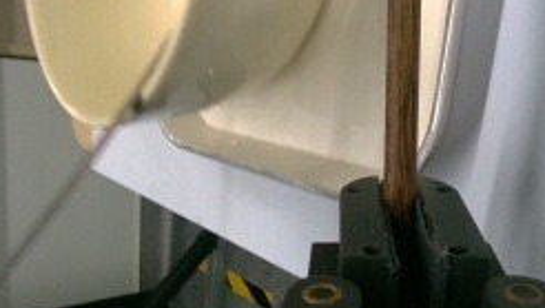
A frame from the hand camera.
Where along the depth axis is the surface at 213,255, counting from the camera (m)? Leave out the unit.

1.337

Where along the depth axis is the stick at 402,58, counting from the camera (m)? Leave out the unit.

0.084

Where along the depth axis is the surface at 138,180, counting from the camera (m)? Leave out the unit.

0.288

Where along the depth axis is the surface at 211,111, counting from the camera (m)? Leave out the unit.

0.229

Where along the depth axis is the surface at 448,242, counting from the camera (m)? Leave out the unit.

0.075

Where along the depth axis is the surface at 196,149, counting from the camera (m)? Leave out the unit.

0.206

